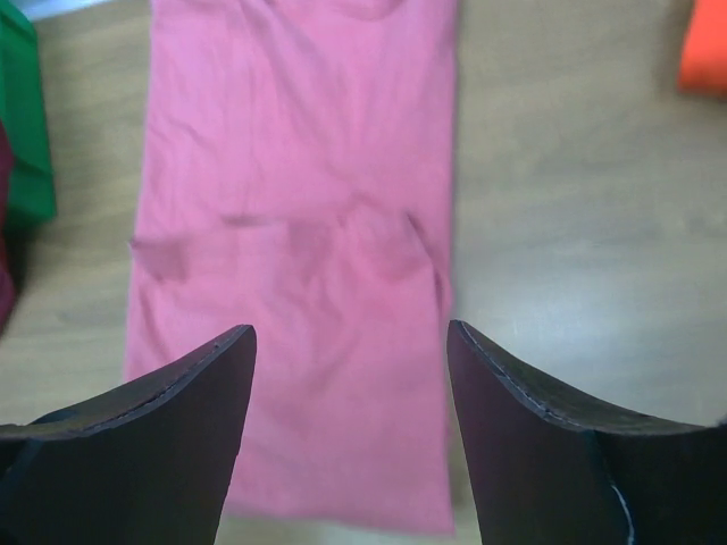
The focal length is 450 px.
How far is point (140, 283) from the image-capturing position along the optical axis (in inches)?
13.55

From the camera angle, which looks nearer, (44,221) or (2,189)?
(2,189)

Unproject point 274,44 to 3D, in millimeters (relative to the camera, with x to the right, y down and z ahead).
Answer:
(-73, -185, 358)

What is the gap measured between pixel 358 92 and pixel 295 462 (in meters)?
0.265

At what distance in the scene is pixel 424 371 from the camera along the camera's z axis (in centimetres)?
28.6

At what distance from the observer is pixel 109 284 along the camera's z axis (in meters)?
0.350

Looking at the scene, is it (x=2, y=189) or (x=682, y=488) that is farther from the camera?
(x=2, y=189)

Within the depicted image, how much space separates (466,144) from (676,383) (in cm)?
19.4

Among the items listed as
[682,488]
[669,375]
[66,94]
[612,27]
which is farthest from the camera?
[66,94]

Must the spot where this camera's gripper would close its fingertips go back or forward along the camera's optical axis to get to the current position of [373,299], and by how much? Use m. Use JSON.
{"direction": "forward", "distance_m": 0.153}

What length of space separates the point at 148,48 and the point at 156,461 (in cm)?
41.4

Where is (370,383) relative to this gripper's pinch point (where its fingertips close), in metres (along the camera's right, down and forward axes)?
(0.009, 0.051, 0.143)

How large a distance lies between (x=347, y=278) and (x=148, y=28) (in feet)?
0.967

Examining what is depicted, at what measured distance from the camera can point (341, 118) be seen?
33.3 centimetres

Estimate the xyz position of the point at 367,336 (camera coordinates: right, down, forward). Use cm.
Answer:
(0.1, 4.0, 29.8)

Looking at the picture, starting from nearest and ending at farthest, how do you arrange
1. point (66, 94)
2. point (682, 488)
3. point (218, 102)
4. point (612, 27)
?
point (682, 488)
point (612, 27)
point (218, 102)
point (66, 94)

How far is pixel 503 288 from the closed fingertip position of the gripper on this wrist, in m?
0.165

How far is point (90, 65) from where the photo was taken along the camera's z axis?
0.398m

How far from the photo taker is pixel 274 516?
11.39 inches

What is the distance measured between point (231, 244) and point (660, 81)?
312mm

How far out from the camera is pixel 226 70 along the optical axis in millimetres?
363

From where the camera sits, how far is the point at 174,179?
0.355 metres

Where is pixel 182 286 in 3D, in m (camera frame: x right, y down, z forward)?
(-0.137, 0.008, 0.336)

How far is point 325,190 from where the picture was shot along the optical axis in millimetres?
325

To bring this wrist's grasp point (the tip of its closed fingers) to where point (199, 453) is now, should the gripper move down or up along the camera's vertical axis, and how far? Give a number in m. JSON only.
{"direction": "down", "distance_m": 0.020}

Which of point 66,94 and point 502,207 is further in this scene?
point 66,94

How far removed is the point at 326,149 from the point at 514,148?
0.434 feet
